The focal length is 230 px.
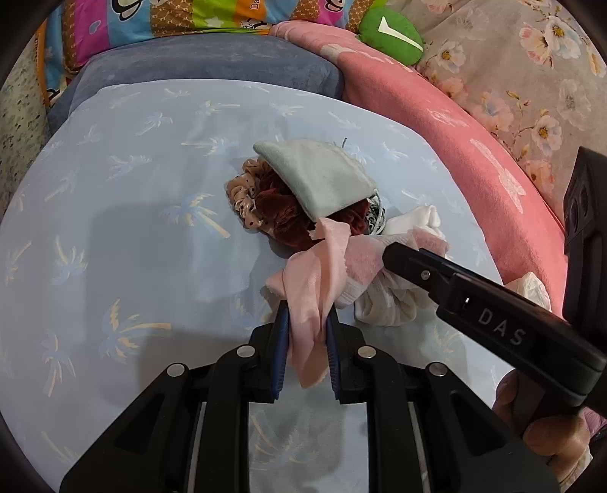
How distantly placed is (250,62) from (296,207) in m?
0.49

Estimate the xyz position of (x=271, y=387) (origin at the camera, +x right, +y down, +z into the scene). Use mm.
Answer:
(-12, 43, 63)

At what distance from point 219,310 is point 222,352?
27 millimetres

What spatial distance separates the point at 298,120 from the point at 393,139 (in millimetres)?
167

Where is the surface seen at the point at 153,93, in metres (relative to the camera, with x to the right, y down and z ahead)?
(-0.227, -0.225, 0.227)

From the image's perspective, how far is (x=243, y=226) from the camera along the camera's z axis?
16.9cm

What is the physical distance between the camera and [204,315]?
0.13 meters

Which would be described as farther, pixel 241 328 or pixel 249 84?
pixel 249 84

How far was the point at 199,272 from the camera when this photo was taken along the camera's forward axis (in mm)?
142

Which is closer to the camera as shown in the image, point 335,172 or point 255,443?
point 255,443

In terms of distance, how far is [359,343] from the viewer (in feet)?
0.27

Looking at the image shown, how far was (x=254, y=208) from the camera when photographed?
0.537ft

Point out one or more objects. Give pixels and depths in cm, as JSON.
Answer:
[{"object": "pale blue palm-print sheet", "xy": [133, 171], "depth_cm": 16.0}]

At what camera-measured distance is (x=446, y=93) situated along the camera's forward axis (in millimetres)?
827

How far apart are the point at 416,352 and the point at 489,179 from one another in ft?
1.38

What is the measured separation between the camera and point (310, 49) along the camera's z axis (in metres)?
0.56

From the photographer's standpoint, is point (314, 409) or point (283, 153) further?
point (283, 153)

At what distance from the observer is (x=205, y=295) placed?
137 millimetres
